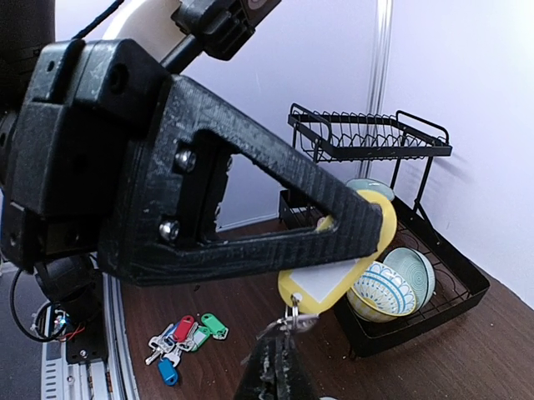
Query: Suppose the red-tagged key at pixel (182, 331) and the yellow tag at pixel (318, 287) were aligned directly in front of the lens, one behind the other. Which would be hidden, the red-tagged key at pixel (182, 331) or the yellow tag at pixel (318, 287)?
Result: the red-tagged key
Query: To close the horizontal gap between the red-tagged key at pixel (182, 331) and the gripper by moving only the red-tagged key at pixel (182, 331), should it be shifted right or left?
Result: right
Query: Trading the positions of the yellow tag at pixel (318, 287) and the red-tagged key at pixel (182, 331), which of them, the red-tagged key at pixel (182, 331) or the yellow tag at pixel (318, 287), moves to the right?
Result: the red-tagged key
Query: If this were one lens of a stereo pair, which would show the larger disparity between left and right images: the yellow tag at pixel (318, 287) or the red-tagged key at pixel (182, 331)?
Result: the yellow tag
